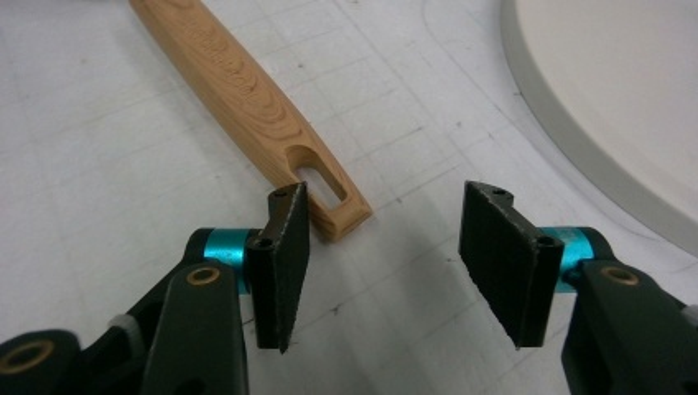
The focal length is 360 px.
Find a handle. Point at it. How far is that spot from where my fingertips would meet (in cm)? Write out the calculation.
Where the fingertips would meet: pixel (376, 217), depth ≈ 11.2 cm
Handle: pixel (252, 111), depth ≈ 10.9 cm
Forward = object depth − fingertip depth = 10.9 − 11.2 = -0.3 cm
Right of the fingertips ≈ -3.8 cm
Down from the fingertips ≈ -3.3 cm
Straight-line distance = √(forward² + right² + down²) = √((-0.3)² + (-3.8)² + (-3.3)²) = 5.0 cm
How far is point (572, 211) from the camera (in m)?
0.12
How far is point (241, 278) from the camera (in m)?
0.07
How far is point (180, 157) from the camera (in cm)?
12.0
